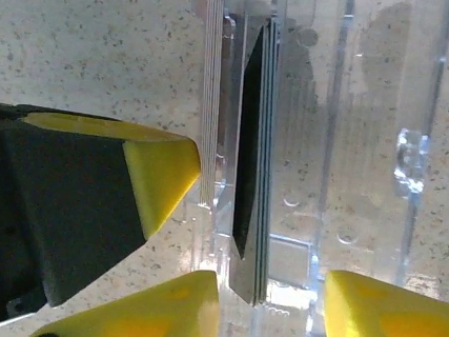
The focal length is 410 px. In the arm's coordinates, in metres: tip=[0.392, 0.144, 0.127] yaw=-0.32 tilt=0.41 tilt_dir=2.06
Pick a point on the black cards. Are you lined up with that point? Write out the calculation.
Black cards: pixel (254, 175)
Spot straight below the gripper: (340, 166)
Gap right in the image ≈ -0.014 m
Gap up in the image ≈ 0.017 m (measured in the arm's xy plane; from this camera angle, the point appears below the landing spot)
Image right, in the arm's axes = (cos(yaw), sin(yaw)) = (cos(-0.32), sin(-0.32)) = (0.949, -0.315)
Image up, in the arm's axes = (-sin(yaw), cos(yaw)) = (0.315, 0.949)
Move = gap right · image right + gap up · image up = -0.014 · (0.949, -0.315) + 0.017 · (0.315, 0.949) = (-0.008, 0.021) m
Goal = tip + move = (0.392, 0.144) + (-0.008, 0.021) = (0.384, 0.165) m
Distance to move = √((-0.008)² + 0.021²) = 0.022 m
Lined up (within 0.02 m)? 0.022 ≥ 0.02, so no
